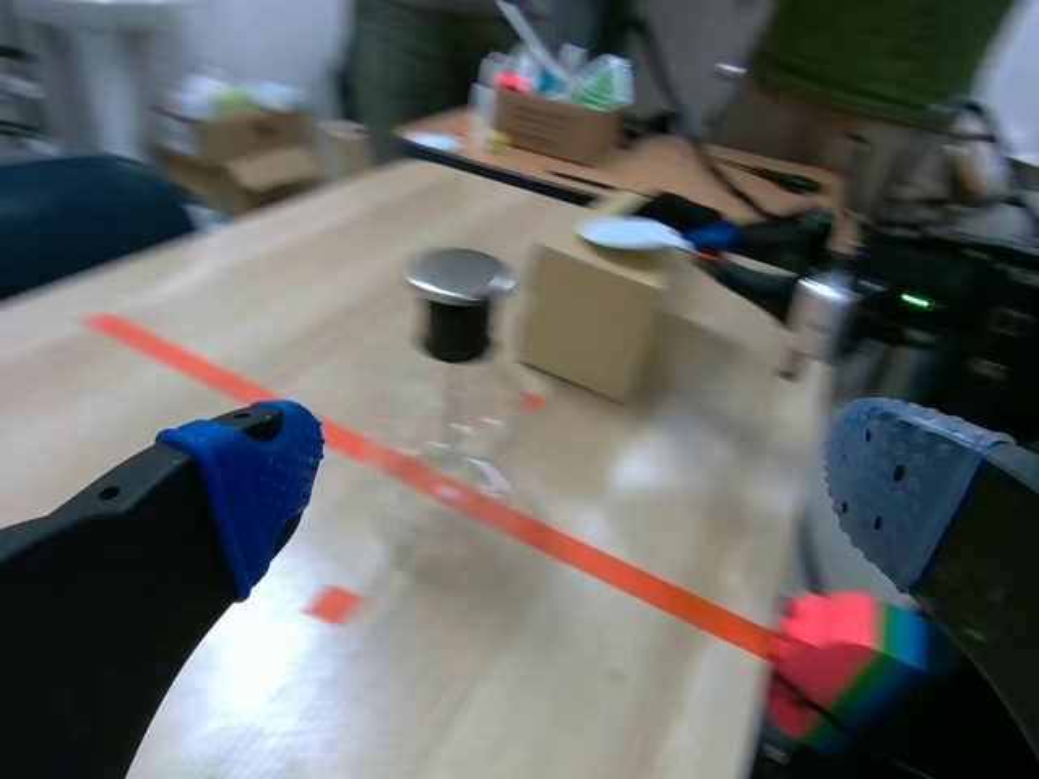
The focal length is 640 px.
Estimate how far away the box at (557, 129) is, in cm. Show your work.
True size ≈ 20.0 cm
Endpoints: (498, 119), (621, 140)
Size in the image = sqrt((621 - 498)^2 + (140 - 119)^2) = 125 px
Distance from the camera = focal length * true size / size in the image = 640 * 20.0 / 125 = 102.4 cm
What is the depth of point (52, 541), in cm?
6.2
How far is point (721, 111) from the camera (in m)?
1.213
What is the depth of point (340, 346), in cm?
50.9
